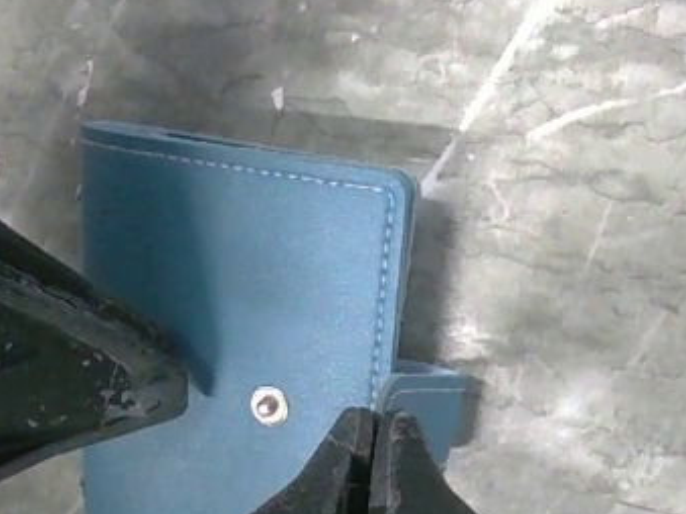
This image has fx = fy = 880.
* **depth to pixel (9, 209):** 22.3 centimetres.
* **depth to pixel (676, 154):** 15.9 centimetres.
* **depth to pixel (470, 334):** 18.2 centimetres.
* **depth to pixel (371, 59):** 18.0 centimetres.
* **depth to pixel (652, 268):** 16.5 centimetres.
